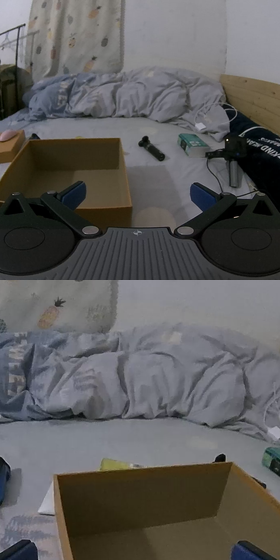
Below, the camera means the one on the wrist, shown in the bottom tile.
Given the spot at pixel <174, 478> and the spot at pixel <174, 372>, return the one farther from the camera. Answer in a sentence.
The spot at pixel <174, 372> is the farther one.
depth from camera for the crumpled grey duvet at <119, 379>
Tell me briefly.
Looks like 1057 millimetres.
Which is the closer of the two, the spot at pixel <265, 348> or the spot at pixel <87, 434>? Tell me briefly.
Looks like the spot at pixel <87, 434>.
